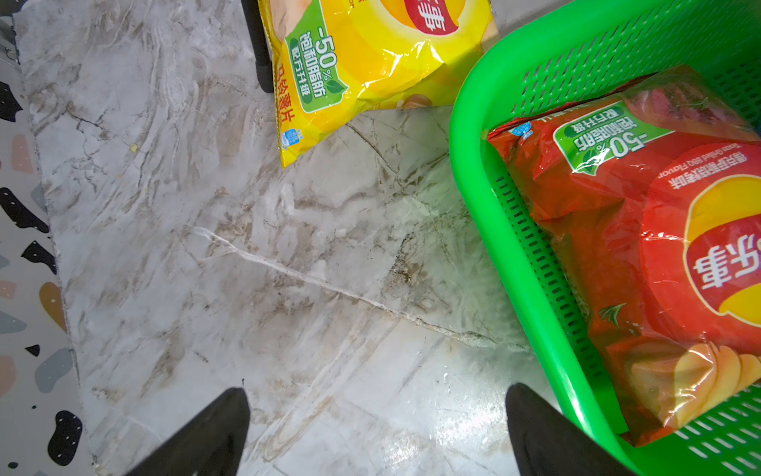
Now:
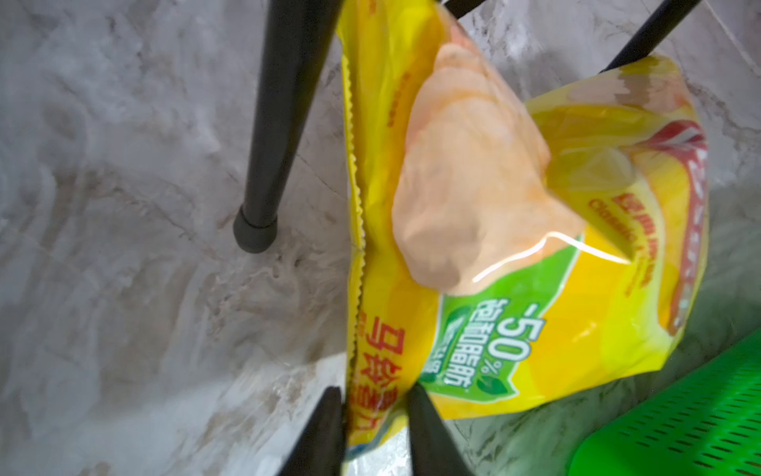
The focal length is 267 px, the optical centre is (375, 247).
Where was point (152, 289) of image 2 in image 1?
[233, 115]
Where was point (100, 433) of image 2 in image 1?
[220, 172]
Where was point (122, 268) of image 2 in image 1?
[223, 109]
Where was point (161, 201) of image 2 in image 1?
[234, 80]
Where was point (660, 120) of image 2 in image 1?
out of view
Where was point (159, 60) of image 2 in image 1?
[228, 24]
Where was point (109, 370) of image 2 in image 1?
[221, 148]
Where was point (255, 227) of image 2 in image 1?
[263, 63]
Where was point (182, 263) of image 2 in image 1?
[244, 103]
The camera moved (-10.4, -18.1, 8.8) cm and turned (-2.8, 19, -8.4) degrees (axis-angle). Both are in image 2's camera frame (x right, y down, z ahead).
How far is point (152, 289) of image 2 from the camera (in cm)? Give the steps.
Match in image 1: (233, 115)
Lens distortion: small, but non-square pixels can throw off triangulation
Depth by eye ≈ 11.9 cm
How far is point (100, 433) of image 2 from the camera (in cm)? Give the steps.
Match in image 1: (220, 172)
Lens distortion: small, but non-square pixels can throw off triangulation
Depth by eye ≈ 11.0 cm
